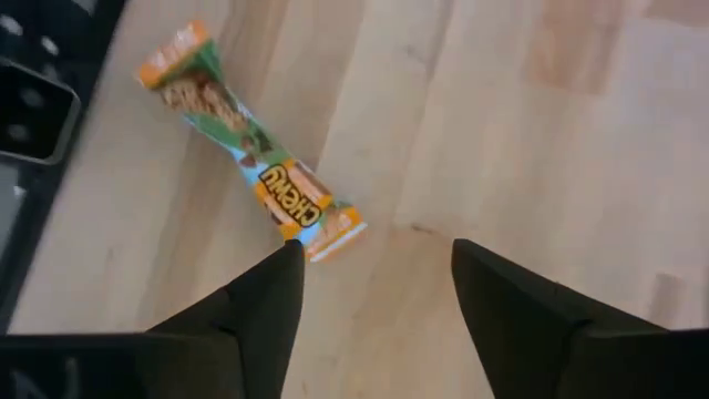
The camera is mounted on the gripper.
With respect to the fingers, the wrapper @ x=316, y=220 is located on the left.
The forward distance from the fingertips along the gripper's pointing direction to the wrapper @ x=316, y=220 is 6.6 centimeters.
